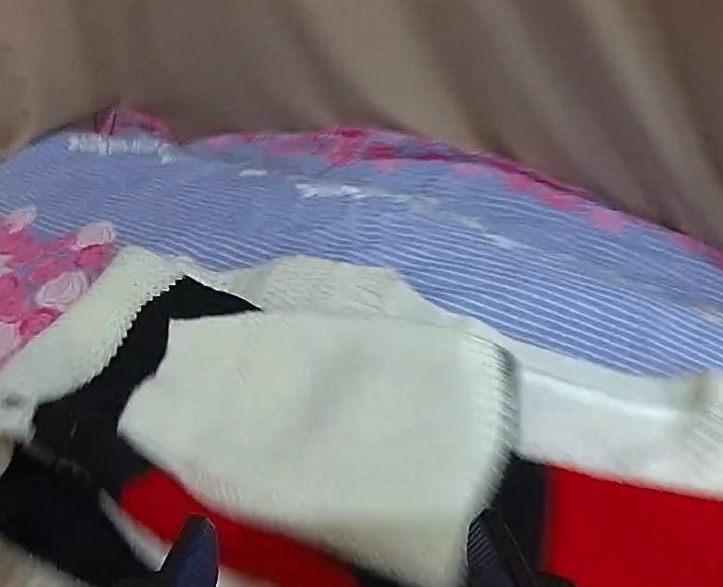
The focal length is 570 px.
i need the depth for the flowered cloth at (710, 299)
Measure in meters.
Looks like 0.348 meters.

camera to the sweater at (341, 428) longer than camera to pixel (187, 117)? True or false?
False

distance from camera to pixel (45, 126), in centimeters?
Roughly 51.6 centimeters from the viewpoint.

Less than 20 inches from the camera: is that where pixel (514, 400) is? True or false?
True

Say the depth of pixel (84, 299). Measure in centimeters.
The camera is 30.6 centimeters from pixel (84, 299).

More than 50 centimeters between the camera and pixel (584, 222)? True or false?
False

